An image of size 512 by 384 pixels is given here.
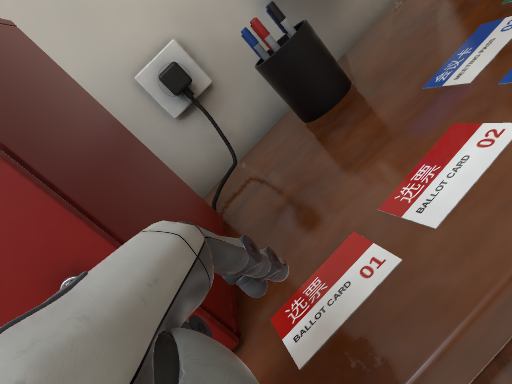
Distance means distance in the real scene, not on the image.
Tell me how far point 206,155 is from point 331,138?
0.256 m

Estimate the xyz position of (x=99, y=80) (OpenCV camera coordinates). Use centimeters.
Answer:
(-22.8, -16.3, 54.8)

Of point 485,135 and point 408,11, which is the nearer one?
point 485,135

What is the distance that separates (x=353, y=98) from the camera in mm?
456

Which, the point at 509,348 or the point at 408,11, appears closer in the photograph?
the point at 509,348

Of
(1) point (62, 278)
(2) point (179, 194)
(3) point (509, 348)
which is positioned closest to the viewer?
(3) point (509, 348)

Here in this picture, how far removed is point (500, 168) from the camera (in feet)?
0.703

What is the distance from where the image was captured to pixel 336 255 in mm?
262

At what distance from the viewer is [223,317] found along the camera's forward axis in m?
0.271

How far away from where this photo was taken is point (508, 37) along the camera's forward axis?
30.5 cm

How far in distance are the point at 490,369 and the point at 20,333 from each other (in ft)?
0.714

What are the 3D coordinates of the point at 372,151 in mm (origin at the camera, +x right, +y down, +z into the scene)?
(103, -36, 331)

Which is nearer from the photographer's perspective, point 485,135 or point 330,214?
point 485,135

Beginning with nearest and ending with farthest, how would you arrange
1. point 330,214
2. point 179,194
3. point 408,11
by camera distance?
1. point 330,214
2. point 179,194
3. point 408,11

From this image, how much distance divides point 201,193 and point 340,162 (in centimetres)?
31.6

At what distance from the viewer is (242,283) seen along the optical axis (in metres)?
0.215

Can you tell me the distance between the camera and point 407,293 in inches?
7.81

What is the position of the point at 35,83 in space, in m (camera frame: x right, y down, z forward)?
(-0.181, -0.089, 0.308)

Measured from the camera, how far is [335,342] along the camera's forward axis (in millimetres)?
209

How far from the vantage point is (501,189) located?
203mm

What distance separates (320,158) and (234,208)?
0.136m

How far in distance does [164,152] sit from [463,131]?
0.442 metres

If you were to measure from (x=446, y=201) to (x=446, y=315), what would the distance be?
76mm
